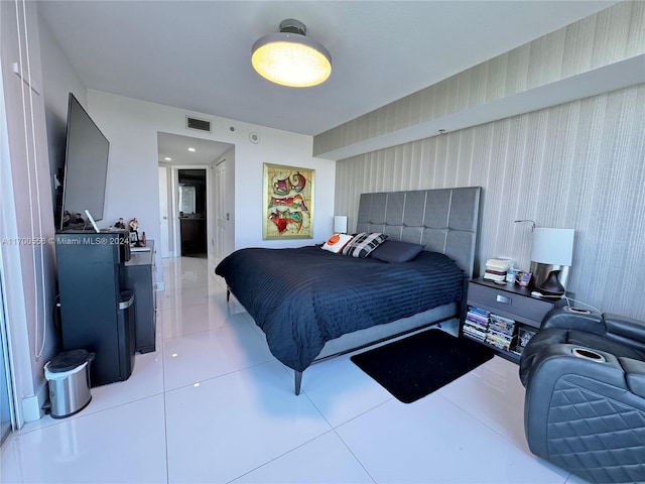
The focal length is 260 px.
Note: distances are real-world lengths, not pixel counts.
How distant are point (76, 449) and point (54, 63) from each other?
2.74 metres

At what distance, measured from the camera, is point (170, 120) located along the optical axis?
3455 mm

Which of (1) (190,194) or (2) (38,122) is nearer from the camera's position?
(2) (38,122)

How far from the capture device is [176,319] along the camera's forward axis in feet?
9.11

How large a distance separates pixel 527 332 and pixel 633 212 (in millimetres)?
1133

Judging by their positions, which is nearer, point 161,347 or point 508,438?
point 508,438

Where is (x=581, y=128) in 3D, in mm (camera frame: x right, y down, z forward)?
(2066, -906, 2088)

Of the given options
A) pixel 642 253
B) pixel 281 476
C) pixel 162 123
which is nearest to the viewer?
pixel 281 476

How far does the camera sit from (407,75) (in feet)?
8.01

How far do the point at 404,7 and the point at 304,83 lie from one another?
785 mm

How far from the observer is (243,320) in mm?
2805

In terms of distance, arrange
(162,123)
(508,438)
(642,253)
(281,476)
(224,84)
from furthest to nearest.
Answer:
(162,123), (224,84), (642,253), (508,438), (281,476)

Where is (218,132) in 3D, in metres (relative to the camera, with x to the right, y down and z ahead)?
(-1.51, -1.58, 3.77)

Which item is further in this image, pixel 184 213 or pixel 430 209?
pixel 184 213

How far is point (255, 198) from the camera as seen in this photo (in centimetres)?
419

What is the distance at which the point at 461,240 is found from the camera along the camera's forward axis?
9.23ft

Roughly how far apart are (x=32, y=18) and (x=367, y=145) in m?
3.21

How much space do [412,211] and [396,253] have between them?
74 centimetres

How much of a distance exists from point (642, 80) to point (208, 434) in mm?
3490

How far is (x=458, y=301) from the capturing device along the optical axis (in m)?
2.71

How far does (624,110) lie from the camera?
1887 mm

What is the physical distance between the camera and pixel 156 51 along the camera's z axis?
7.30 ft

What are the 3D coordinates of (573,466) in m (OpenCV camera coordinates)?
(1.12, 1.00, 1.16)
